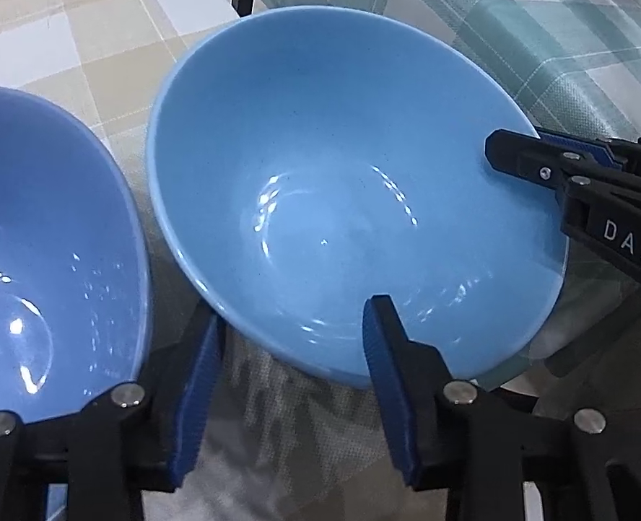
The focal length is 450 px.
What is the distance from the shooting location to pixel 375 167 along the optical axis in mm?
218

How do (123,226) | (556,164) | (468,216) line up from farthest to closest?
(468,216) > (556,164) > (123,226)

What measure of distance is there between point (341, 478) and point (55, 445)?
0.149m

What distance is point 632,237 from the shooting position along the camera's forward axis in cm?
10.1

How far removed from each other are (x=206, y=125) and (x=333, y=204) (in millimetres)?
72

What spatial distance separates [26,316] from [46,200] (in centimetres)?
5.6

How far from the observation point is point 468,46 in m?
0.263

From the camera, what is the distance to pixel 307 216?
20.6 centimetres

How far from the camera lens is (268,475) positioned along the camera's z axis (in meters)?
0.183

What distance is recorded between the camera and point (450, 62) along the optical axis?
0.188 meters

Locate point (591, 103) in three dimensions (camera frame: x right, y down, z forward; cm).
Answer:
(16.7, -8.8, 22.0)

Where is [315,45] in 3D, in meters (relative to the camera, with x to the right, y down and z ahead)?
(-0.001, -0.099, 0.188)

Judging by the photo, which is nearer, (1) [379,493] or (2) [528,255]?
(2) [528,255]

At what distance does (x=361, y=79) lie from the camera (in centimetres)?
20.2

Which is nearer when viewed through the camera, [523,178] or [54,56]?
[523,178]

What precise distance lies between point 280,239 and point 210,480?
0.114 meters

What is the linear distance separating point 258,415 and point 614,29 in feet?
1.372

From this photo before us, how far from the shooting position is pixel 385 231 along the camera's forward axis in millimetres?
210

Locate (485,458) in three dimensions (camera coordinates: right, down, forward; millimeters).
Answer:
(27, 34, 65)

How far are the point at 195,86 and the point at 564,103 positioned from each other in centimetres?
20.8

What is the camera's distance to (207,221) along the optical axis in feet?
0.542

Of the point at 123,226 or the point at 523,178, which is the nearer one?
the point at 123,226

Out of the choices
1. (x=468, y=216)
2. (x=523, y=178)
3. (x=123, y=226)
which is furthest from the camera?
(x=468, y=216)
